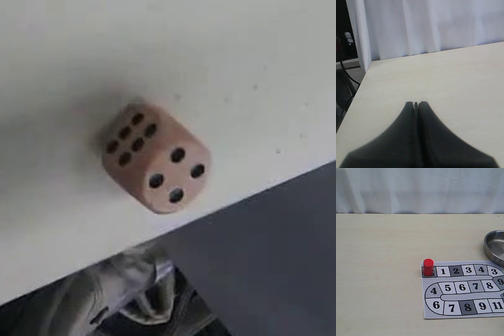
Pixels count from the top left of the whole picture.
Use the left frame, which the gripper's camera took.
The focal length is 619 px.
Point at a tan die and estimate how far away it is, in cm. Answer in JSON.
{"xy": [155, 156], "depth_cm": 20.3}
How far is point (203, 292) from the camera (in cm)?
93.4
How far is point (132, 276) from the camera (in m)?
1.053
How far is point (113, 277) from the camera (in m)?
1.038
